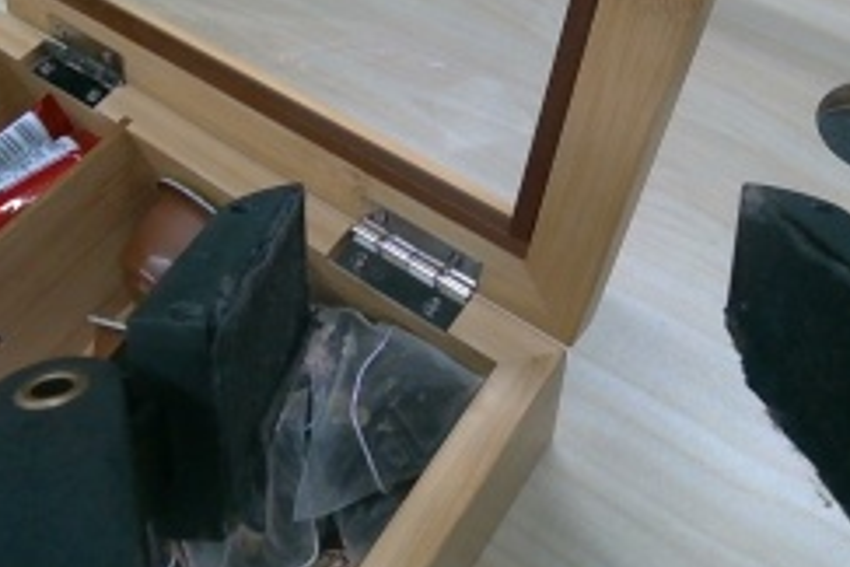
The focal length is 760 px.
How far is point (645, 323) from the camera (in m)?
0.264
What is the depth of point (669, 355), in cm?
25.7
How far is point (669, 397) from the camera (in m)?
0.249
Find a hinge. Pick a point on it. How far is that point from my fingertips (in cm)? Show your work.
Where the fingertips would meet: pixel (513, 243), depth ≈ 11.2 cm
Hinge: pixel (397, 257), depth ≈ 20.0 cm
Ahead = object depth - fingertip depth = 20.0 - 11.2 = 8.8 cm
Right of the fingertips ≈ -2.3 cm
Down from the fingertips ≈ 1.0 cm
Total distance = sqrt(ahead^2 + right^2 + down^2) = sqrt(8.8^2 + (-2.3)^2 + 1.0^2) = 9.2 cm
